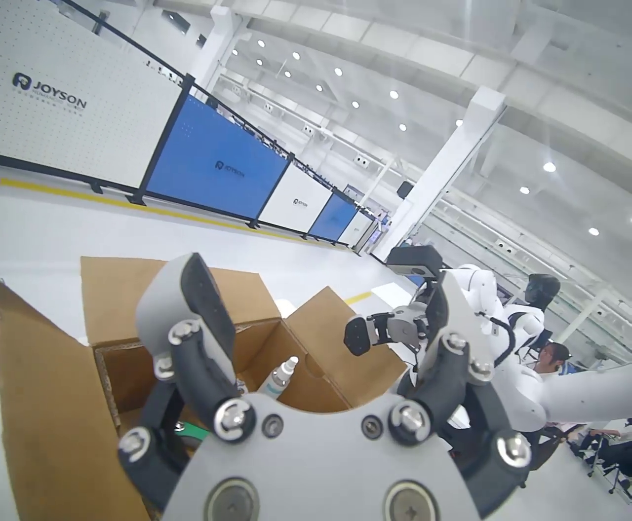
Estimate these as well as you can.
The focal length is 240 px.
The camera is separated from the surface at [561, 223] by 5.82 meters.
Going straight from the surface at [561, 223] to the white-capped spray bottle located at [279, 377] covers 8.42 meters.
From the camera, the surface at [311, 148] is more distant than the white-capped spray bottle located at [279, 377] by 6.94 meters.
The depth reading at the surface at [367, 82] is 5.99 meters.
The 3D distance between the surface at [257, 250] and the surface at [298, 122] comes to 6.07 meters.
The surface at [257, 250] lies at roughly 2.85 meters from the camera.
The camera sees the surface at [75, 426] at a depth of 0.15 meters.
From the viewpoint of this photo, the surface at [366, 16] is 4.86 meters away.
